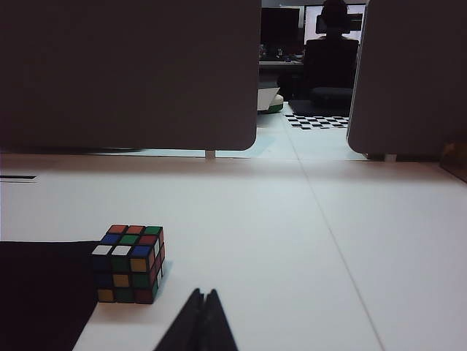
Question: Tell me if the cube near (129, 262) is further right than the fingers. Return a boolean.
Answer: False

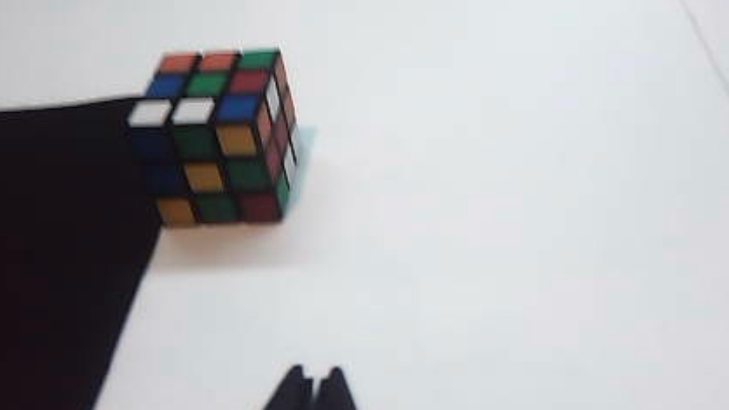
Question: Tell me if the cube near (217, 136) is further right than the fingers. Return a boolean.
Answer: False

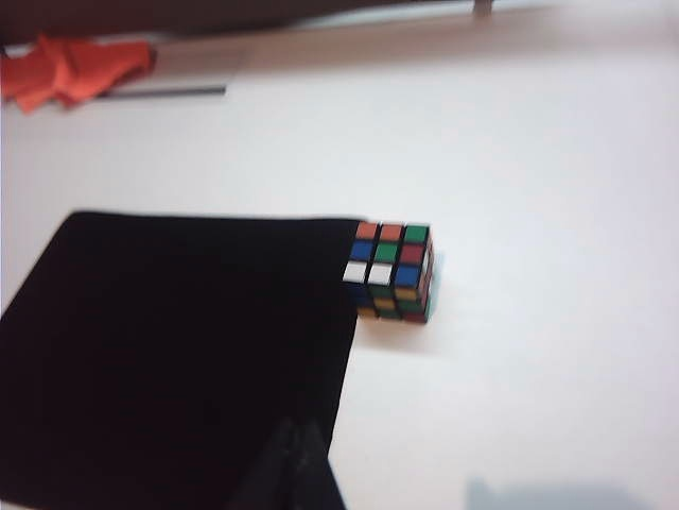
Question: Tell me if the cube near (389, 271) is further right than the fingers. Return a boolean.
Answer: True

